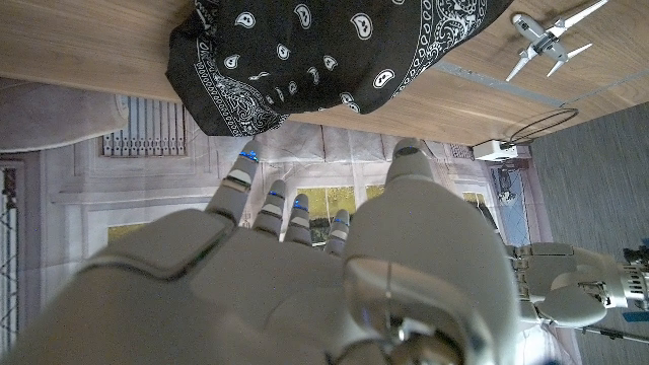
The image puts the toy airplane @ column 549, row 37 at a depth of 0.319 m.
When the surface at column 98, row 105 and the surface at column 162, row 60 are compared by camera distance, the farther is the surface at column 98, row 105.
The z-distance from the camera to the surface at column 143, row 34 is 0.303 m.
Between the surface at column 502, row 218 and the toy airplane @ column 549, row 37, the distance is 0.682 m.
The range from the camera to the surface at column 547, row 69 is 0.430 m.
Between the surface at column 546, row 312 and the surface at column 60, row 72, the one that lies farther from the camera is the surface at column 60, row 72.
From the viewpoint of this photo, the surface at column 502, row 218 is 0.835 m away.
